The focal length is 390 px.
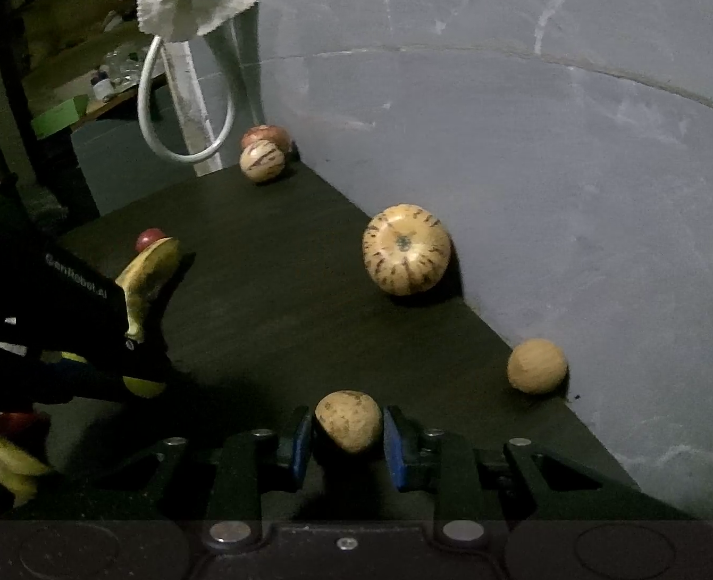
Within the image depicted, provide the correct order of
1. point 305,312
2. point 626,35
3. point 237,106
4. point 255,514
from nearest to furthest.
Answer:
point 255,514 → point 626,35 → point 305,312 → point 237,106

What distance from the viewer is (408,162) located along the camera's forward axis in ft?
0.828

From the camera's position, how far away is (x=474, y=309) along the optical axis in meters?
0.238

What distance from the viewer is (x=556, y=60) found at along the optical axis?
11.4 centimetres

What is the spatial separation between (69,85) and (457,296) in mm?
2201

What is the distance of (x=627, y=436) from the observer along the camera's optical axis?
13.6 centimetres

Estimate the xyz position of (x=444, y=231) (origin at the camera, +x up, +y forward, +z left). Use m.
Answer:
(0.034, 0.228, -0.051)

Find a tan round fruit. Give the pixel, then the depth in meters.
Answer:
[348,420], 0.137 meters

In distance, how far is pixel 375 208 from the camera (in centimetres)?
33.4

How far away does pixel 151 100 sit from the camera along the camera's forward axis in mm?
961

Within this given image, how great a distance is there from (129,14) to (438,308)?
213.4 centimetres

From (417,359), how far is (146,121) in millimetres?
621

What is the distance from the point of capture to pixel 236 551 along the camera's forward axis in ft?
0.154

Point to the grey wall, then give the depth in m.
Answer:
[555, 166], 0.139 m

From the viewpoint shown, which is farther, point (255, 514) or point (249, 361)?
point (249, 361)

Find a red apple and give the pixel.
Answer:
(266, 136)

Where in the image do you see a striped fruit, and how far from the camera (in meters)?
[262, 162], 0.435 meters

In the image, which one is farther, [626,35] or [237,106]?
[237,106]

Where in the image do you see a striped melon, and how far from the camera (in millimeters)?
(407, 257), 219 millimeters

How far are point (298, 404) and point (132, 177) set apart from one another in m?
1.133

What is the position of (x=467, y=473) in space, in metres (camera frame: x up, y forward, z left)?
(-0.038, 0.074, -0.023)

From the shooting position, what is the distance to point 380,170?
0.968 ft
